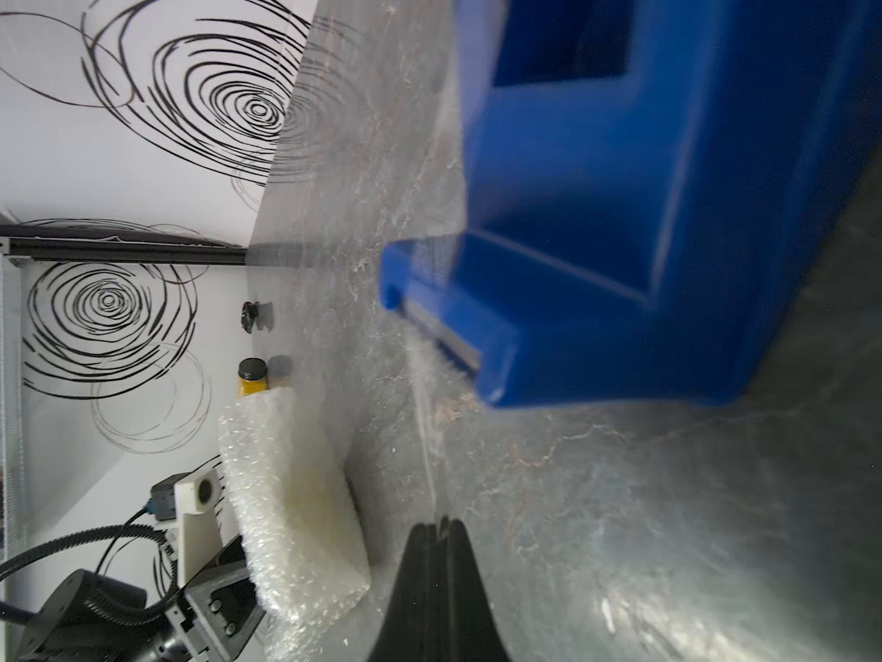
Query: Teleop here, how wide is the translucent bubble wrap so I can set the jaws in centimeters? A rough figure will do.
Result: About 7 cm.
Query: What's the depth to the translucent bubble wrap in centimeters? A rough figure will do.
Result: That's 24 cm.
